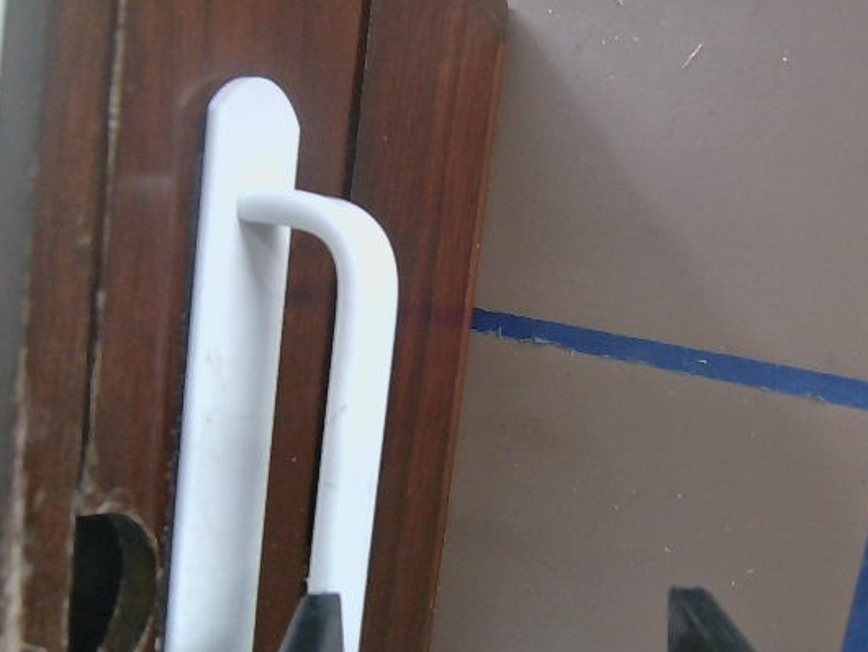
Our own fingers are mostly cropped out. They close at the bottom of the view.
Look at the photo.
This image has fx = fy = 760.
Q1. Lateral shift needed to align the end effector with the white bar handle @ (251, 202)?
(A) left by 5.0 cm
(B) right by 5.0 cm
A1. (A) left by 5.0 cm

